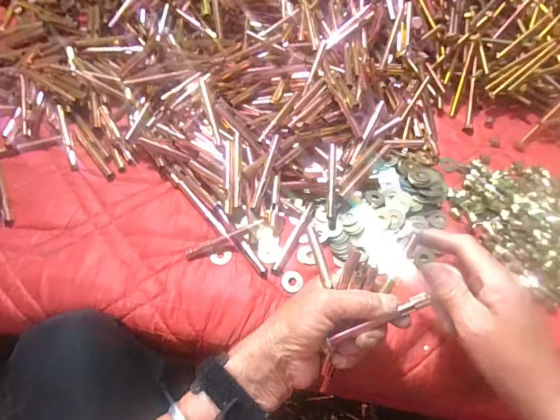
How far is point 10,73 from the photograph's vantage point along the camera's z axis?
1.644ft

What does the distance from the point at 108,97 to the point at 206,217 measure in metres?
0.220

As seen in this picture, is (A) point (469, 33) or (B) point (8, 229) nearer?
(B) point (8, 229)

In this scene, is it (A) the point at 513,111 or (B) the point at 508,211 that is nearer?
(B) the point at 508,211

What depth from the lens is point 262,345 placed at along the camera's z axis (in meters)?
0.291

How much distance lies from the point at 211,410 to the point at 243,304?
0.118 metres

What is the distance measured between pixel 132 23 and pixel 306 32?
0.251 meters

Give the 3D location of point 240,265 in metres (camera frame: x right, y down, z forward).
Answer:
(-0.041, 0.057, 0.400)

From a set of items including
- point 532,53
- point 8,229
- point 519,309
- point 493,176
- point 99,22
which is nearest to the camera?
point 519,309

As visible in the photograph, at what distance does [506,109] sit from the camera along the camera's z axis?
20.85 inches

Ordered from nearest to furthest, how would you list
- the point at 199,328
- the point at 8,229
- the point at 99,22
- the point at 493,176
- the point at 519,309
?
the point at 519,309
the point at 199,328
the point at 8,229
the point at 493,176
the point at 99,22

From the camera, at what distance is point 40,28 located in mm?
570

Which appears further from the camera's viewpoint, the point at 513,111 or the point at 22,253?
the point at 513,111

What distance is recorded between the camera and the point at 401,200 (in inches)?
16.84

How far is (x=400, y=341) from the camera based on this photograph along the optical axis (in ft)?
1.200

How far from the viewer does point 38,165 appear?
0.460 m

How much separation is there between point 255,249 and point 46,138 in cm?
30.2

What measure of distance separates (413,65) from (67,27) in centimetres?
50.6

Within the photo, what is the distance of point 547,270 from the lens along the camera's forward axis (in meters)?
0.388

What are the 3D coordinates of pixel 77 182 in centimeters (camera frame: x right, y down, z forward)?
(-23.7, -3.3, 45.1)

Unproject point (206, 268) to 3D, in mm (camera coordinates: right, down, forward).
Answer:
(-77, 61, 400)

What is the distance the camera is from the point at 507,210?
0.421 m

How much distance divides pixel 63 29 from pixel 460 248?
0.620 meters
